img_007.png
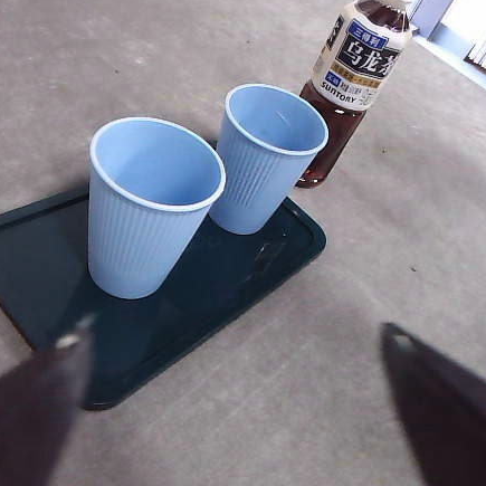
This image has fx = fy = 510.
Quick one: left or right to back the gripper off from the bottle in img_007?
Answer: left
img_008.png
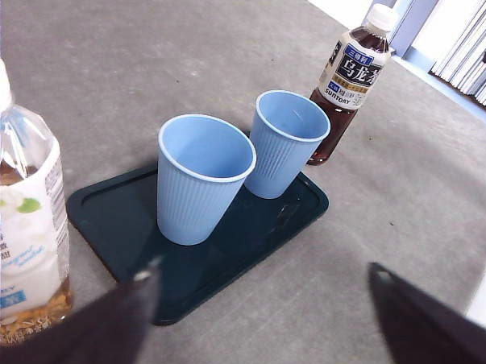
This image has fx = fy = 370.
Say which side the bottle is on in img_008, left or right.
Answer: right
